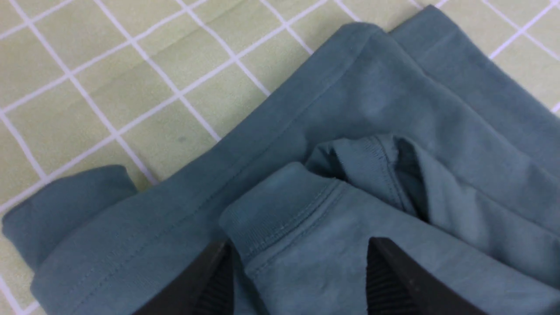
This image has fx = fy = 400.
Between pixel (517, 192) and pixel (188, 64), the one closer to the camera is pixel (517, 192).
Pixel (517, 192) lies at a distance from pixel (367, 146) of about 8.0 centimetres.
In the comparison between pixel (118, 137) and pixel (74, 250), the closer to the camera is pixel (74, 250).
From the viewpoint of this photo, pixel (376, 194) is 19.9 centimetres away.
Of pixel (367, 146) and pixel (270, 227), the one with the larger depth is pixel (367, 146).
Taking depth into account, pixel (74, 250) and pixel (188, 64) are 12.5 centimetres apart.
